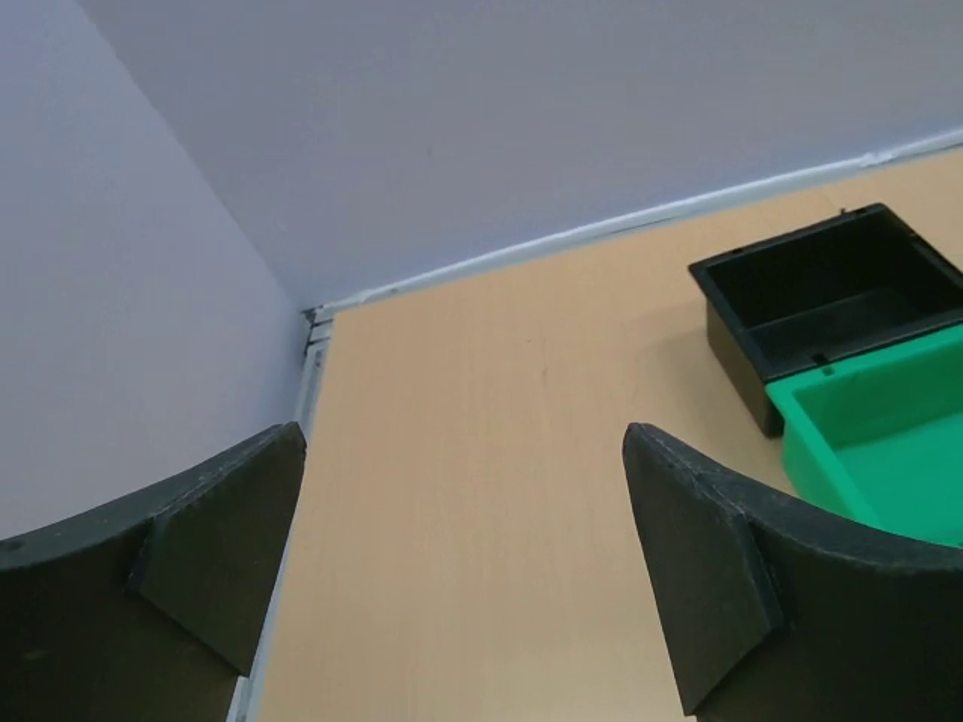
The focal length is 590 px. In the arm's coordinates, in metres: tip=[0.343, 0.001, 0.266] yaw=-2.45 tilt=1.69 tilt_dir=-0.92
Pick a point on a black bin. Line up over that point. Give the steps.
Black bin: at (850, 285)
Going straight down, the gripper lands at: (612, 718)
Error right in the picture ≈ 0.227 m
Error up in the picture ≈ 0.266 m
Picture right, in the arm's axes = (cos(yaw), sin(yaw)) = (cos(-2.45), sin(-2.45)) = (-0.770, -0.638)
Picture up, in the arm's axes = (-sin(yaw), cos(yaw)) = (0.638, -0.770)
Move = error right × picture right + error up × picture up = 0.227 × (-0.770, -0.638) + 0.266 × (0.638, -0.770) = (-0.005, -0.350) m
Goal = tip + move = (0.343, 0.001) + (-0.005, -0.350) = (0.338, -0.349) m
Length of the move = √((-0.005)² + (-0.350)²) = 0.350 m
Lined up before moving (within 0.02 m)? 0.350 ≥ 0.02, so no
